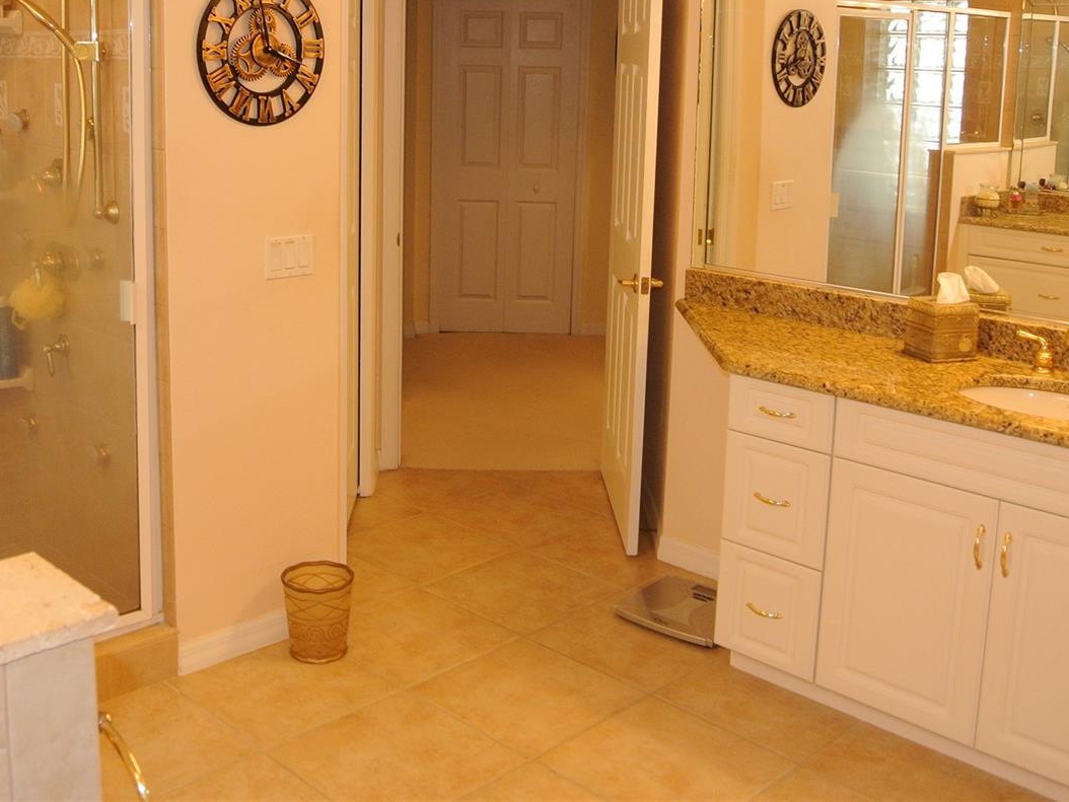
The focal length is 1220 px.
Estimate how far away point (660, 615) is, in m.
3.670
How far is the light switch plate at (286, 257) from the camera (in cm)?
333.9
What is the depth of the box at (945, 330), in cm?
327.0
